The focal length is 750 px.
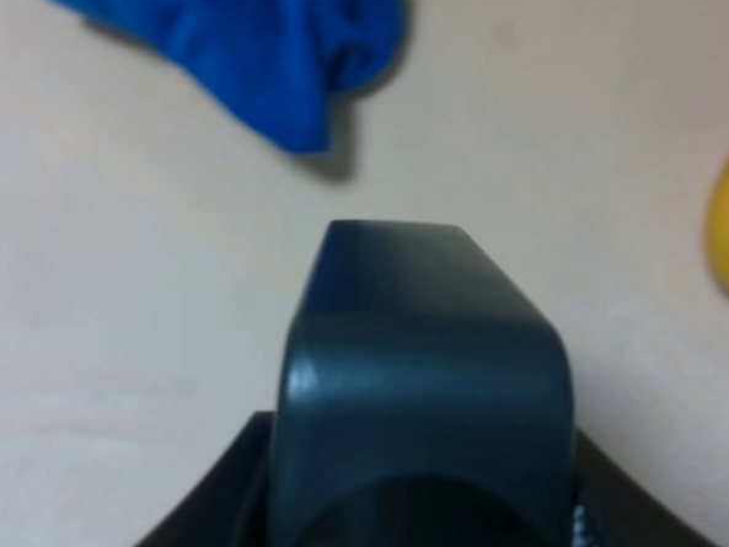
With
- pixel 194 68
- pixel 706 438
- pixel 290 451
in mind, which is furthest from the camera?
pixel 706 438

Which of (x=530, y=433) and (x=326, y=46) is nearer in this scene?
(x=530, y=433)

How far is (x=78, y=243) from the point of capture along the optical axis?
37.2 centimetres

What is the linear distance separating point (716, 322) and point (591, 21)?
0.489 ft

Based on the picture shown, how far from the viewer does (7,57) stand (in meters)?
0.371

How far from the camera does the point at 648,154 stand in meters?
0.343

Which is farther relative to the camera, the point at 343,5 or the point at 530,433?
the point at 343,5

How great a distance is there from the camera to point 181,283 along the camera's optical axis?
36.8 cm

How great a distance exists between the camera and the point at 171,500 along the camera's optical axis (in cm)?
37.4

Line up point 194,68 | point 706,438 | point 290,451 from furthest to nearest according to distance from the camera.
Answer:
point 706,438
point 194,68
point 290,451

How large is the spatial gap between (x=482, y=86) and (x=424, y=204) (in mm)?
61

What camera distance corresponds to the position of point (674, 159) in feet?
1.122

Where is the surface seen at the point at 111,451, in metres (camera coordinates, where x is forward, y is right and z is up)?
(0.375, -0.125, -0.088)

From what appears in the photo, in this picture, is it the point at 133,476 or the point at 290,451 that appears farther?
the point at 133,476

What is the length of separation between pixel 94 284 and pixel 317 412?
0.312 metres

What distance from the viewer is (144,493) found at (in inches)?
14.76

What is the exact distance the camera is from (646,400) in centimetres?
34.9

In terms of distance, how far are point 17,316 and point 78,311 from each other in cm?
3.1

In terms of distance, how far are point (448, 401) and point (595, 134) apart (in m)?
0.287

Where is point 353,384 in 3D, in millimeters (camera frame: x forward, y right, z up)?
(87, -1, -13)

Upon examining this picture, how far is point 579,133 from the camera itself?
34.6cm

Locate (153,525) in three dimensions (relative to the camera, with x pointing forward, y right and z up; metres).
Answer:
(0.375, -0.104, -0.125)

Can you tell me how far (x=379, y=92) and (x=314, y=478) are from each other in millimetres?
288
